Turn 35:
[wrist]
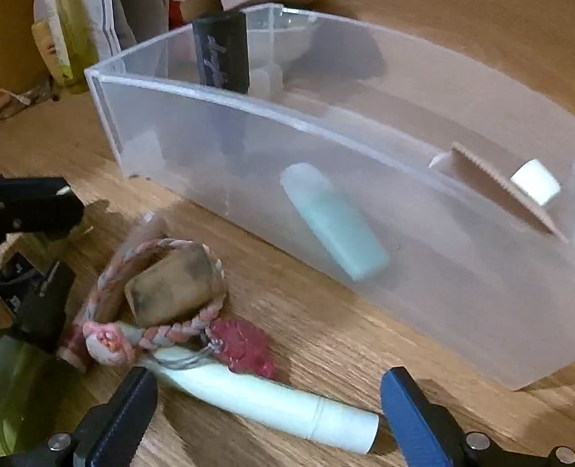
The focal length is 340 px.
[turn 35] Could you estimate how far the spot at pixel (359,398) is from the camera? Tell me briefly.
That's 116 mm.

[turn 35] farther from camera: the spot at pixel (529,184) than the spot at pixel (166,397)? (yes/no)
Yes.

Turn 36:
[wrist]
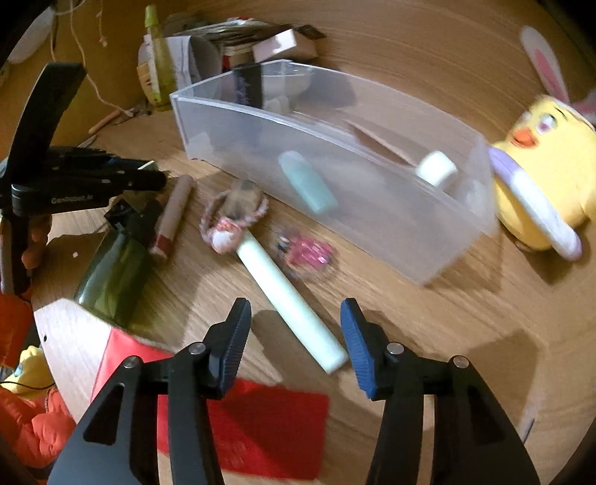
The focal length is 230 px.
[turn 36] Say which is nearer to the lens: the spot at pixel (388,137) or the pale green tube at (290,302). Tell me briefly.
The pale green tube at (290,302).

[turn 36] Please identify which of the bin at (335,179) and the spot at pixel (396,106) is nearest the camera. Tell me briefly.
The bin at (335,179), I think.

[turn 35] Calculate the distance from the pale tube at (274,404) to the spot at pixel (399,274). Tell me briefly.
Close to 64 mm.

